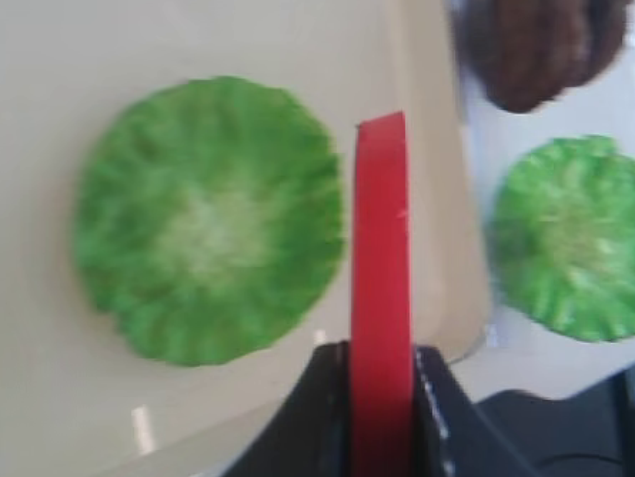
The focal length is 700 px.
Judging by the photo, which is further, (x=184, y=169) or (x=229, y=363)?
(x=229, y=363)

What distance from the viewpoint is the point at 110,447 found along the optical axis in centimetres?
29.5

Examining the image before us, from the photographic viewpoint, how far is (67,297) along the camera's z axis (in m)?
0.288

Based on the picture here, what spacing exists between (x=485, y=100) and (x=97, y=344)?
0.235 meters

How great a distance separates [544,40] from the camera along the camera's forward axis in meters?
0.329

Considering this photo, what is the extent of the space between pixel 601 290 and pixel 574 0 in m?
0.157

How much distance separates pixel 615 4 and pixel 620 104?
16.2cm

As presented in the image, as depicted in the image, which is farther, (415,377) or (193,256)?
(193,256)

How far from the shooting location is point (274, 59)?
0.332 metres

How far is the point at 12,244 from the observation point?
10.98 inches

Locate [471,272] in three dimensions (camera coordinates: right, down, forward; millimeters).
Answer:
(83, 18, 374)

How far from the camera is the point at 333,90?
1.140ft

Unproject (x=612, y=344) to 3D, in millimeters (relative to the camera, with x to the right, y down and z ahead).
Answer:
(201, 72, 466)

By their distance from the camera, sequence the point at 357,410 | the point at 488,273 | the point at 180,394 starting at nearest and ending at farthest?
the point at 357,410, the point at 180,394, the point at 488,273

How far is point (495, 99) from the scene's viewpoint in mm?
369

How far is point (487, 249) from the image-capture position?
39.9cm

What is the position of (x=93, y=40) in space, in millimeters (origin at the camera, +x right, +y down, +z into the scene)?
(-91, -81, 294)

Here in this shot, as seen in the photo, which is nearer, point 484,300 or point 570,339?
point 484,300

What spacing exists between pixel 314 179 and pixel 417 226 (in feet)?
0.265

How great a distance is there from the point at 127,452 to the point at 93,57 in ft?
0.531

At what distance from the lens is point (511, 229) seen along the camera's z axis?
398mm

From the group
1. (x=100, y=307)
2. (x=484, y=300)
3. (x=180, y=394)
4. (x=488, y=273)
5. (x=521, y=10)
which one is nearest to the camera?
(x=100, y=307)

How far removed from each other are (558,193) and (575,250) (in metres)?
0.033
